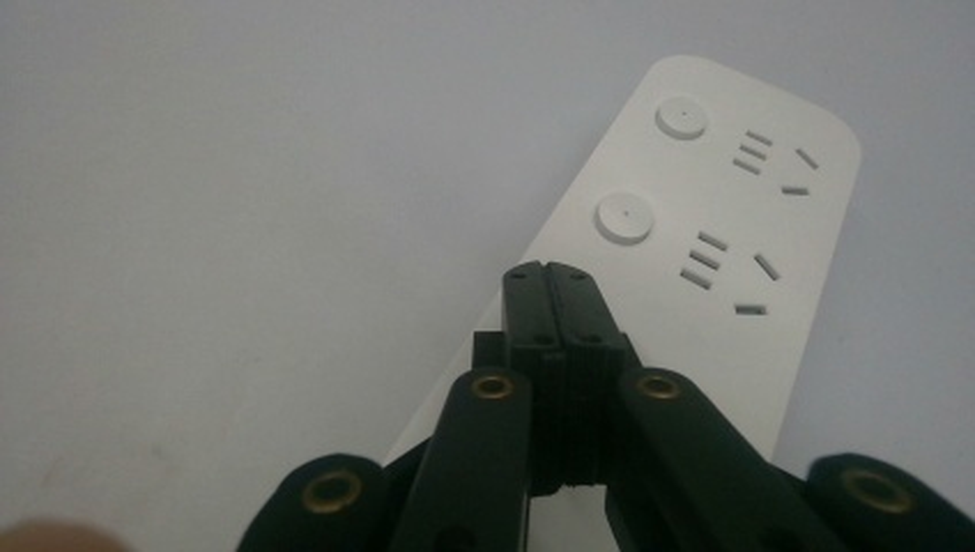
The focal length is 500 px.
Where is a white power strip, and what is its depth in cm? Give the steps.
Position in the image: (695, 219)
Edge pixels: (597, 147), (817, 298)
Span in the image = √((817 - 597)² + (298 - 147)²) = 267 px
True span ≈ 6.8 cm
Distance from the camera = focal length · true span / span in the image = 500 · 6.8 / 267 = 12.7 cm
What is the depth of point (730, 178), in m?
0.14
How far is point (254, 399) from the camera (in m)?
0.13
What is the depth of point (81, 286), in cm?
14.1
